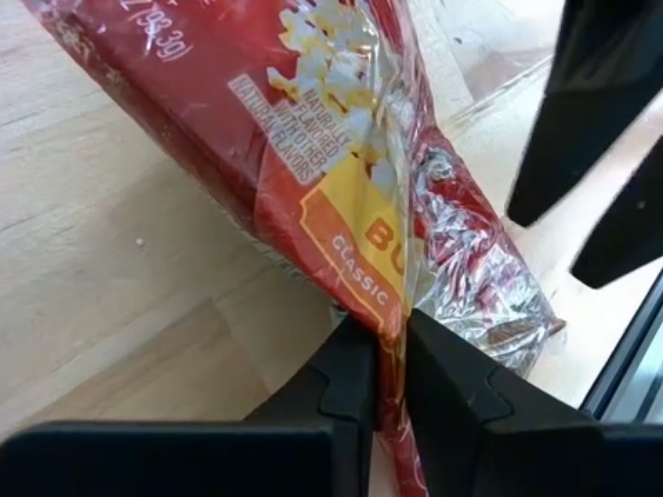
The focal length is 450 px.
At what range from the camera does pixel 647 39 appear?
10.9cm

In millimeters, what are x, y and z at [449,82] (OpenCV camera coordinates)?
(53, -75, 200)

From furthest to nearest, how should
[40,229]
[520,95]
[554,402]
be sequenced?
[520,95], [40,229], [554,402]

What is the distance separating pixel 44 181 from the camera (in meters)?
0.108

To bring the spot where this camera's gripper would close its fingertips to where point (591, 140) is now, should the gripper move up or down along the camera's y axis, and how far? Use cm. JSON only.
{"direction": "up", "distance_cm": 5.1}

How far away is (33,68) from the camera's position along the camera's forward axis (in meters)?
0.108

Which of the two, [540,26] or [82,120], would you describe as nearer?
[82,120]

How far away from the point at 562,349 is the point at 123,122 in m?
0.232

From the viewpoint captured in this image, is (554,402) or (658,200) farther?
(658,200)

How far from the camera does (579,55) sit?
0.395 feet

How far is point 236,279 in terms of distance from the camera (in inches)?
5.27

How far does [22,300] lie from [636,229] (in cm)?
16.1

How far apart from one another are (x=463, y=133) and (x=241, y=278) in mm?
126

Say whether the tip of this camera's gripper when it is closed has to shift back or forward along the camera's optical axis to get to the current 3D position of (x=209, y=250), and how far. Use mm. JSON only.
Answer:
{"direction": "forward", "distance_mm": 21}

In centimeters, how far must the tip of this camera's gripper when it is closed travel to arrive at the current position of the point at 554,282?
16.7

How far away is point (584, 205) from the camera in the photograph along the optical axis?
264mm

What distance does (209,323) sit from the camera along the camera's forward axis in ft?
0.421

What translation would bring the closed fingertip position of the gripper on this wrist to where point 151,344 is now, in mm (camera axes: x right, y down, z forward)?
(-60, 5, 9)

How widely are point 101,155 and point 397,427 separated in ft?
0.321

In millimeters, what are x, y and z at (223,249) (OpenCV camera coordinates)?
(-32, 0, 132)

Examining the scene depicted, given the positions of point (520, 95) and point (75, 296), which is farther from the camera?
point (520, 95)

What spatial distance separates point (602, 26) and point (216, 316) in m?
0.131

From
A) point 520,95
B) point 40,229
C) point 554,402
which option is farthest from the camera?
point 520,95

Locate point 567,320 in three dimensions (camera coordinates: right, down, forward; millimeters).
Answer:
(130, 40, 241)

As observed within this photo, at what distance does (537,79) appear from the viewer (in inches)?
9.62

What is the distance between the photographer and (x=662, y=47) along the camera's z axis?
0.110 m
